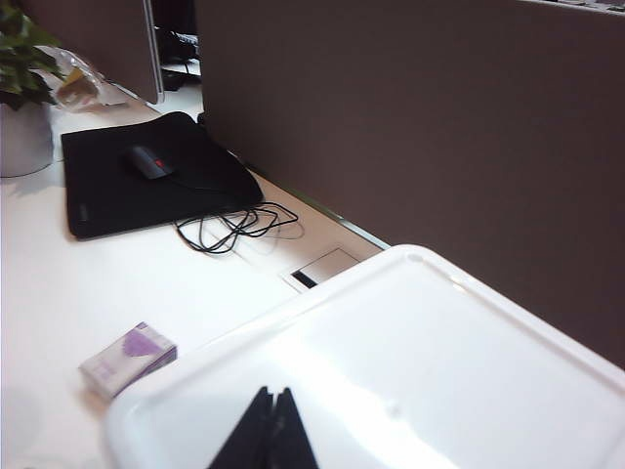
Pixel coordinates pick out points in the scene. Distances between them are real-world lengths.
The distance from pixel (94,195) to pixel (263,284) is 312 mm.
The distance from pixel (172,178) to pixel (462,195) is 460 mm.
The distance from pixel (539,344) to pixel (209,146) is 724 mm.
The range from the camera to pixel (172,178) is 722 mm.
